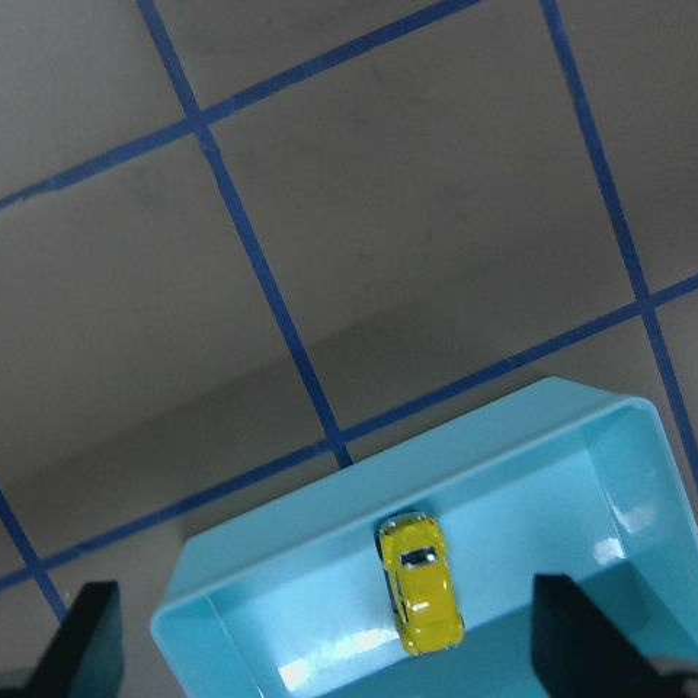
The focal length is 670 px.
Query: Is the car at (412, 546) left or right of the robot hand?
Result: right
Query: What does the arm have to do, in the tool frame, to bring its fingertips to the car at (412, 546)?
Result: right 8.5 centimetres / down 10.9 centimetres / forward 30.4 centimetres
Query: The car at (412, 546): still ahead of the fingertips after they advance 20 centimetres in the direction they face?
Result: yes
